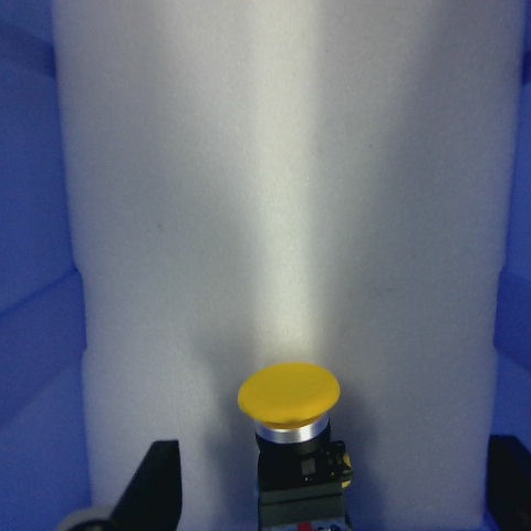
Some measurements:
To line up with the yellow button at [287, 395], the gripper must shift left.
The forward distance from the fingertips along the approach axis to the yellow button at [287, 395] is 0.036m.
